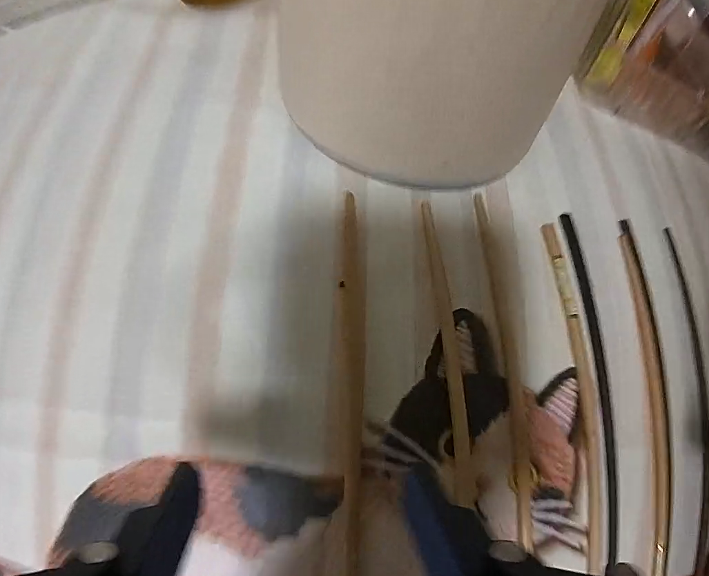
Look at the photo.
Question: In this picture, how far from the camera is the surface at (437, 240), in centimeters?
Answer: ~20.4 centimeters

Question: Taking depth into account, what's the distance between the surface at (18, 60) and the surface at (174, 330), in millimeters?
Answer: ~317 millimeters

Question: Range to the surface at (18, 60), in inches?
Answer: ~9.6 inches

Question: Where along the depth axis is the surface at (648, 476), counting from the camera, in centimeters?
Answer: ~17.1 centimeters

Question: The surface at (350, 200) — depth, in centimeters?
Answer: ~20.6 centimeters

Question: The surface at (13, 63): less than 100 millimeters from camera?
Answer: No

